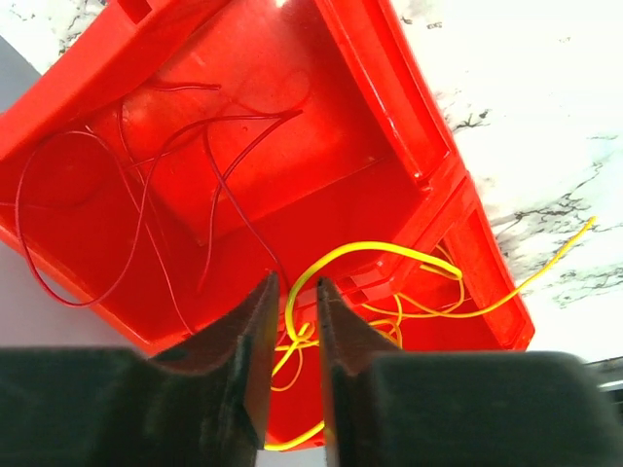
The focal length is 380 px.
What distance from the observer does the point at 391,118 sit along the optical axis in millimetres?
144

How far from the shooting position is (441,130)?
0.154 m

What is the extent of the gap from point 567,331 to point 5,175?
13.37 inches

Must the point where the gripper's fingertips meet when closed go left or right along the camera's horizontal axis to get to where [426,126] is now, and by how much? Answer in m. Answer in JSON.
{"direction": "right", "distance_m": 0.051}

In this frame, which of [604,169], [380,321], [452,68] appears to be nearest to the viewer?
[452,68]

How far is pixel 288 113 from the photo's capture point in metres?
0.192

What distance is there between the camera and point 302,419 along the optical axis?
25.7 centimetres

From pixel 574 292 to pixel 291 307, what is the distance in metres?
0.198

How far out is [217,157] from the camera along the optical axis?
0.212 metres

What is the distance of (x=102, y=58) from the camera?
0.361ft

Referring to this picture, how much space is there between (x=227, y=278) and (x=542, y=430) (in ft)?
0.604

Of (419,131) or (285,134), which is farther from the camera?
(285,134)

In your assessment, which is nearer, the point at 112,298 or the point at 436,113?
the point at 436,113

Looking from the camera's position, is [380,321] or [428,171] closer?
[428,171]

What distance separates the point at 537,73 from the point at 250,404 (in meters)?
0.180

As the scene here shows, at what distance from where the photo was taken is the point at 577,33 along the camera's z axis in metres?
0.157

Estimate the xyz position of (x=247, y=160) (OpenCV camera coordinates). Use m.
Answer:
(-0.037, -0.043, 0.211)

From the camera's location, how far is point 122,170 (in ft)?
0.708

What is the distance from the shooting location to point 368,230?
161 mm

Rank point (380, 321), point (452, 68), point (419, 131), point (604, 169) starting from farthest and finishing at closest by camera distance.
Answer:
point (380, 321), point (604, 169), point (452, 68), point (419, 131)

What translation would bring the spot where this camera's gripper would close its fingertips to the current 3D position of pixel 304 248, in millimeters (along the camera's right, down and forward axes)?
(2, -14, 31)

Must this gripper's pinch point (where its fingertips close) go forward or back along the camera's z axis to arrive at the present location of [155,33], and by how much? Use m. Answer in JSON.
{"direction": "back", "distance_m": 0.033}

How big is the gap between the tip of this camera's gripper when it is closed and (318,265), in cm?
1.2

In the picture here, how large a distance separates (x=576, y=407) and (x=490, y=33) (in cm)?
17.3

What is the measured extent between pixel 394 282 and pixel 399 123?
6.2 centimetres

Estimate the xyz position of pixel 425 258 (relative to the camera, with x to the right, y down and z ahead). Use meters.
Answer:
(0.044, 0.008, 0.149)

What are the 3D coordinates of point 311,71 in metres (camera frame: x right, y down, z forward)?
(-0.001, -0.078, 0.178)
